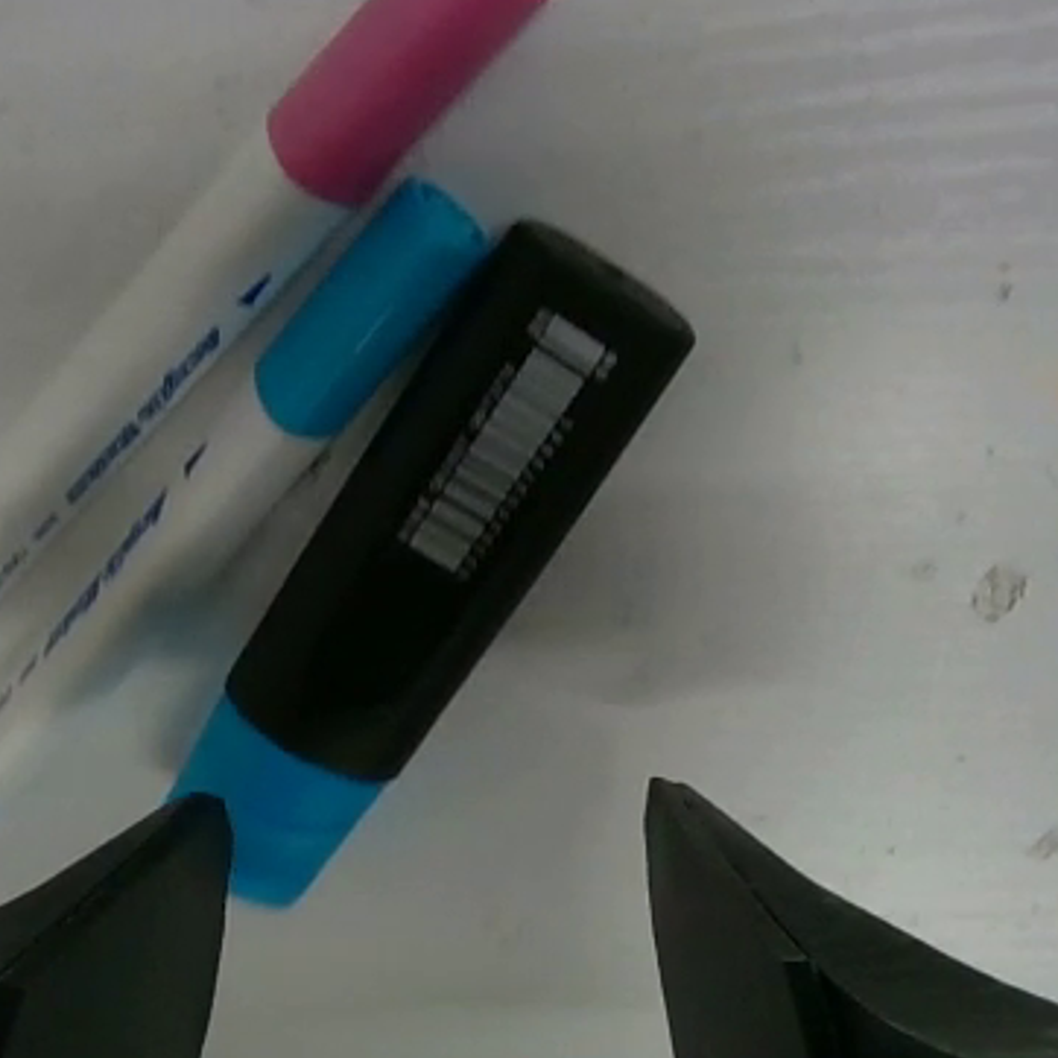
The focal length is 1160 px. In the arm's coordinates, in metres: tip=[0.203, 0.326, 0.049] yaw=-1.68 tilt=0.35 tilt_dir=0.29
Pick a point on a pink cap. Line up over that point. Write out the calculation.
Pink cap: pixel (428, 30)
Spot straight below the gripper: (462, 715)
Gap right in the image ≈ 0.000 m
Gap up in the image ≈ 0.089 m
Image right, in the arm's axes = (cos(yaw), sin(yaw)) = (cos(-1.68), sin(-1.68)) = (-0.109, -0.994)
Image up, in the arm's axes = (-sin(yaw), cos(yaw)) = (0.994, -0.109)
Move = gap right * image right + gap up * image up = 0.000 * (-0.109, -0.994) + 0.089 * (0.994, -0.109) = (0.088, -0.010) m
Target = tip + move = (0.203, 0.326) + (0.088, -0.010) = (0.291, 0.316) m
Distance to move = sqrt(0.088^2 + (-0.010)^2) = 0.089 m
Lined up before moving (within 0.02 m)? 0.089 >= 0.02, so no
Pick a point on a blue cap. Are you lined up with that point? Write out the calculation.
Blue cap: pixel (422, 246)
Spot straight below the gripper: (462, 715)
Gap right in the image ≈ -0.001 m
Gap up in the image ≈ 0.067 m
Image right, in the arm's axes = (cos(yaw), sin(yaw)) = (cos(-1.68), sin(-1.68)) = (-0.109, -0.994)
Image up, in the arm's axes = (-sin(yaw), cos(yaw)) = (0.994, -0.109)
Move = gap right * image right + gap up * image up = -0.001 * (-0.109, -0.994) + 0.067 * (0.994, -0.109) = (0.067, -0.006) m
Target = tip + move = (0.203, 0.326) + (0.067, -0.006) = (0.270, 0.320) m
Distance to move = sqrt(0.067^2 + (-0.006)^2) = 0.067 m
Lined up (within 0.02 m)? 0.067 >= 0.02, so no
